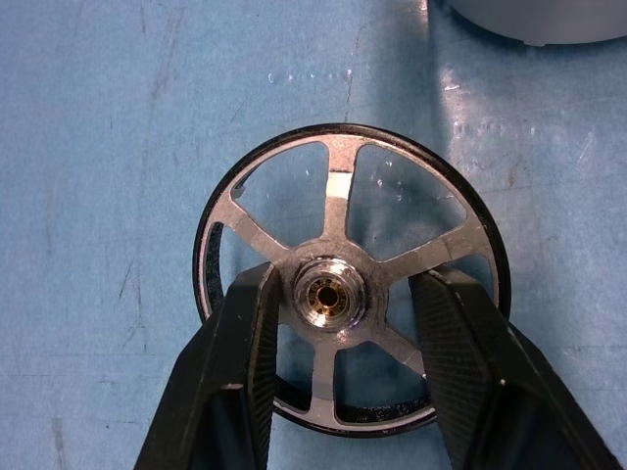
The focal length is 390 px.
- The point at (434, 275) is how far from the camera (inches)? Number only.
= 3.9
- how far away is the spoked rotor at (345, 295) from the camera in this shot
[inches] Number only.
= 3.9
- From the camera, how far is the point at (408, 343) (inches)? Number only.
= 4.2
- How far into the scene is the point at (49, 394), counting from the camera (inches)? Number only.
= 6.2
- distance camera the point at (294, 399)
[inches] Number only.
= 4.7
